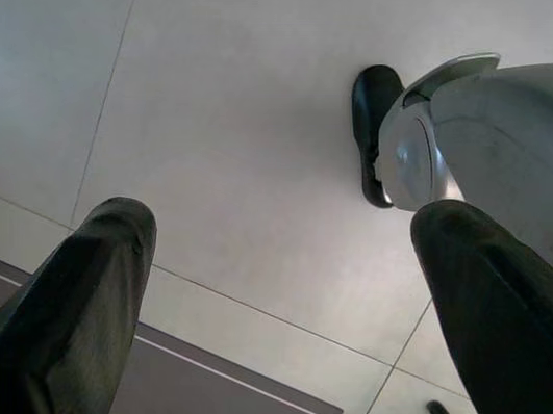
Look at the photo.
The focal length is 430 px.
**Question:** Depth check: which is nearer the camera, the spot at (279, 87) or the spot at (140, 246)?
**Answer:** Should be the spot at (140, 246).

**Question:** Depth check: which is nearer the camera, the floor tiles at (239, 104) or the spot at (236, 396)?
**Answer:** Should be the floor tiles at (239, 104).

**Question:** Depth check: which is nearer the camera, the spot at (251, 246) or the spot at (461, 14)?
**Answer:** Should be the spot at (461, 14).

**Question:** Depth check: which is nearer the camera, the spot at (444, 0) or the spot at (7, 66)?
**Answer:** Should be the spot at (444, 0).

